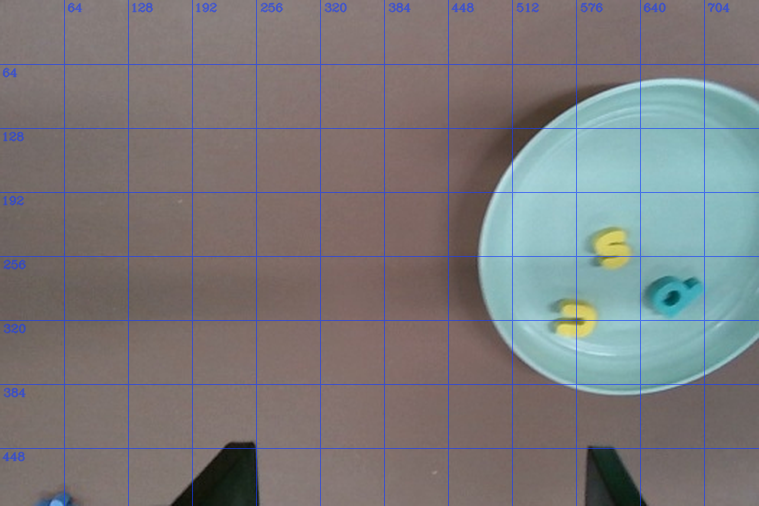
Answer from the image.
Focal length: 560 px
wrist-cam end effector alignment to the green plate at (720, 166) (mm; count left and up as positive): [-165, 92]
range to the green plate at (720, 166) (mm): 330
